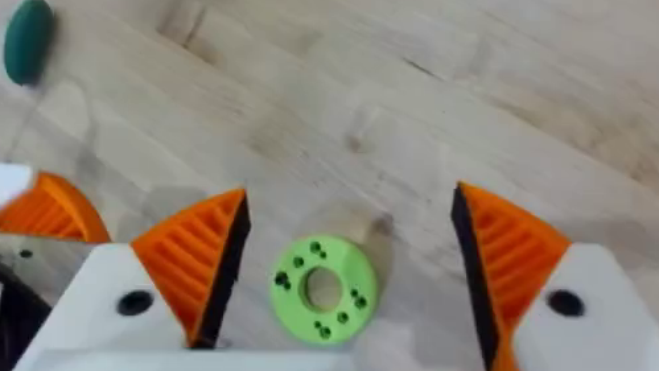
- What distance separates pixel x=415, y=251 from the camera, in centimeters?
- Roughly 39.5 cm.
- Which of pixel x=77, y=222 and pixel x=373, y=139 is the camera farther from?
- Pixel x=373, y=139.
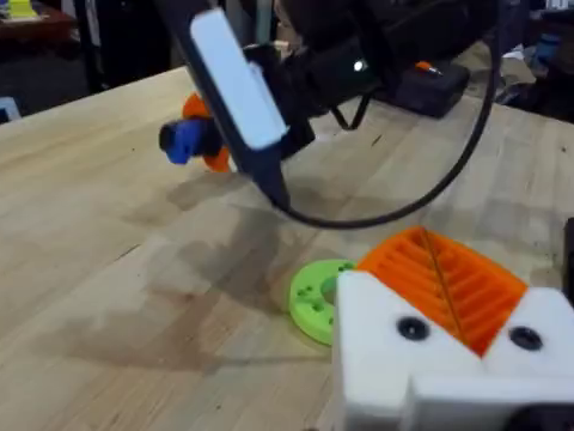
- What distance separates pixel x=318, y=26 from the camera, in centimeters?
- Roughly 33.2 cm.
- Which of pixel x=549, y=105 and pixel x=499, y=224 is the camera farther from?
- Pixel x=549, y=105.
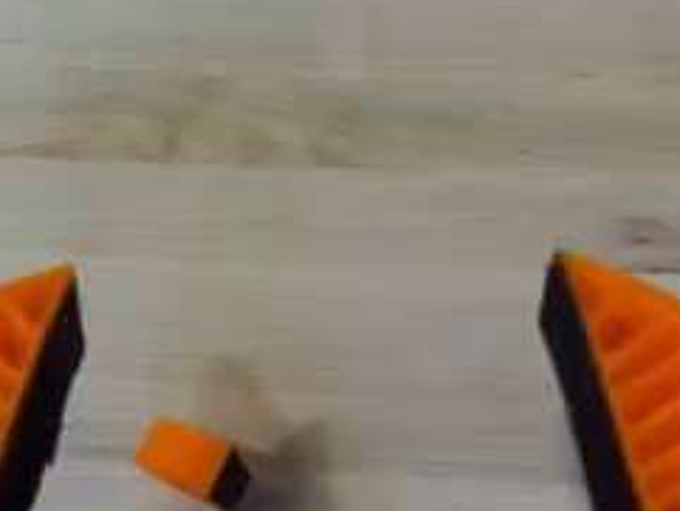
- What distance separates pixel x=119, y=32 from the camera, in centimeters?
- Roughly 49.5 cm.
